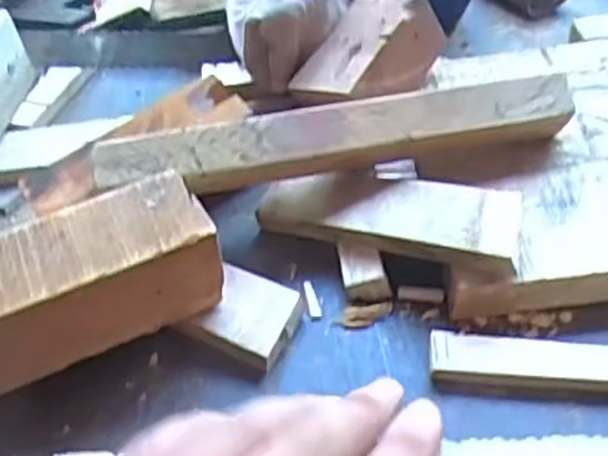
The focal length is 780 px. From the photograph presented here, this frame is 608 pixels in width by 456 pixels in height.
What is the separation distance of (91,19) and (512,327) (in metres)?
0.31

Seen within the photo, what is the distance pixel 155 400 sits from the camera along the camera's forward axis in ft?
0.97

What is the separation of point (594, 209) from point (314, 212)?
118mm

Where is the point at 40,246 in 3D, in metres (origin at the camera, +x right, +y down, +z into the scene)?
(-0.097, 0.007, 0.285)

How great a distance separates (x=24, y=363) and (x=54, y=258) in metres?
0.04

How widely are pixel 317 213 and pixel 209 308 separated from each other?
6.4 centimetres

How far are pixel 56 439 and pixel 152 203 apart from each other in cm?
9.4

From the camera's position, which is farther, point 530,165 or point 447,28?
point 447,28

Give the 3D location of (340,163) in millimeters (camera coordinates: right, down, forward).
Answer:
(16, -28, 339)

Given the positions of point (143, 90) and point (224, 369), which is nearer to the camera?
point (224, 369)

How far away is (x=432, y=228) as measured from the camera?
31.4 cm

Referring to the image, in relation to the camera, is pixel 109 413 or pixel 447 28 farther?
pixel 447 28

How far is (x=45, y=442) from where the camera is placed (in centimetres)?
28.4

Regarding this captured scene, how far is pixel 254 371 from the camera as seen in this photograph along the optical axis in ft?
0.99

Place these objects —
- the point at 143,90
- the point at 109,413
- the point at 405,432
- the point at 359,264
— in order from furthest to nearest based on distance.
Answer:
the point at 143,90, the point at 359,264, the point at 109,413, the point at 405,432

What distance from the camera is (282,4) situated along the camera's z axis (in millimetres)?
371

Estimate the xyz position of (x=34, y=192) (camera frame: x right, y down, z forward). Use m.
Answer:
(-0.122, -0.016, 0.347)

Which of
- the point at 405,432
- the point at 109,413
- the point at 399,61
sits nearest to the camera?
the point at 405,432

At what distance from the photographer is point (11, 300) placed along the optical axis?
0.27m

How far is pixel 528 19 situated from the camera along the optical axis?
471mm

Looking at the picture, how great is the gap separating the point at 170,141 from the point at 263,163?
0.04 metres

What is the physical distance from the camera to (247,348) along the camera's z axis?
0.981 feet

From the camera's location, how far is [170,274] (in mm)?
289
